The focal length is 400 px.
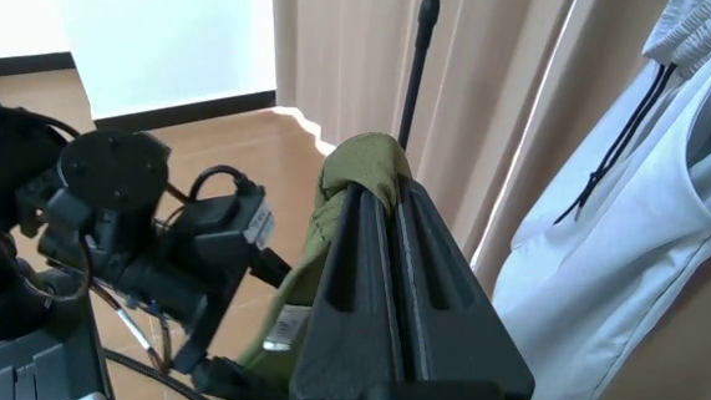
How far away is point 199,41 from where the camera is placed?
1758 millimetres

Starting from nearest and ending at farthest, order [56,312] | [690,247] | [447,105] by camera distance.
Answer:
1. [690,247]
2. [56,312]
3. [447,105]

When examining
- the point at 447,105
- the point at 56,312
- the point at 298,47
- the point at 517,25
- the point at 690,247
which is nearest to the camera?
the point at 690,247

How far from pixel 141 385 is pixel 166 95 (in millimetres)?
1315

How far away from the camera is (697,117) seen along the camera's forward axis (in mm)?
269

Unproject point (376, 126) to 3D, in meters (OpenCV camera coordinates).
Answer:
(0.062, -0.211, 1.167)

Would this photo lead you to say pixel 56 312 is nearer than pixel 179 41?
Yes

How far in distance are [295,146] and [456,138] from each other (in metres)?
0.976

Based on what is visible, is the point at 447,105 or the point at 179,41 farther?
the point at 179,41

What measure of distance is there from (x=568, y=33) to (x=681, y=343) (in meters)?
0.527

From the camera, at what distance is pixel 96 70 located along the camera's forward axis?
1647mm

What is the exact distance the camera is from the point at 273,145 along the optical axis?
5.802ft

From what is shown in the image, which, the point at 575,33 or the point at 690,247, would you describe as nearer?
the point at 690,247

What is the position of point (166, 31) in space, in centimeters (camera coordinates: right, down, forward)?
(-78.9, -70.1, 167.3)

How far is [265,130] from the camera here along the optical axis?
185.6 centimetres

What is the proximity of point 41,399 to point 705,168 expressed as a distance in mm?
613

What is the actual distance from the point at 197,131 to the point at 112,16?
0.542m

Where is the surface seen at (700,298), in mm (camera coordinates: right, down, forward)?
(516, 147, 593)

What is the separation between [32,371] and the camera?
42.5 centimetres

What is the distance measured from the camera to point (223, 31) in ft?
5.825

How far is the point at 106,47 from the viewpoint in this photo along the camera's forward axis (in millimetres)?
1616

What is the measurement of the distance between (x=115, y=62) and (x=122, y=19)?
0.183 m

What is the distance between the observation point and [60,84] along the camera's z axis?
1.924 m
